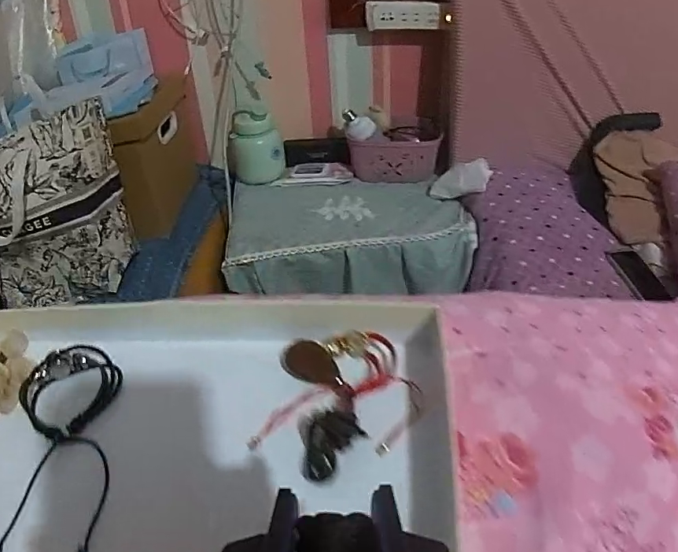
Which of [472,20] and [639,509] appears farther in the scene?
[472,20]

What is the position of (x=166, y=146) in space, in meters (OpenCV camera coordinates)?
(-0.331, -0.264, 0.888)

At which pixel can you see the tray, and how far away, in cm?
(438,410), 23.4 cm

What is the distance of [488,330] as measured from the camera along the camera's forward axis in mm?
289

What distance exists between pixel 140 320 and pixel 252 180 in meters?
0.78

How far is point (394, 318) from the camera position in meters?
0.27

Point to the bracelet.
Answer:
[71,385]

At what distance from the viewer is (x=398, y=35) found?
926 millimetres

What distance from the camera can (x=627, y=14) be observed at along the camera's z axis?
764mm

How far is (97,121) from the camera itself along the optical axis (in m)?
0.67

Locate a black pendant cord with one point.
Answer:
(339, 550)

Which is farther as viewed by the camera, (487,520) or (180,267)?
(180,267)

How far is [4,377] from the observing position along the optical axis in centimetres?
25.7

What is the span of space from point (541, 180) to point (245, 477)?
2.850 ft

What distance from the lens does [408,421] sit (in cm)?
24.8

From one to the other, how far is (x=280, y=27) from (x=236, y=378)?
85.6cm

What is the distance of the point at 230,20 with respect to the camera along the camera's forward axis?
2.890 feet

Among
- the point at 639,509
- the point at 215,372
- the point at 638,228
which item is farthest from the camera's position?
the point at 638,228

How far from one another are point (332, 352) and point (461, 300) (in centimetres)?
9.6

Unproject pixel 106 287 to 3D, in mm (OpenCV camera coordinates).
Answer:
(-377, 6, 728)
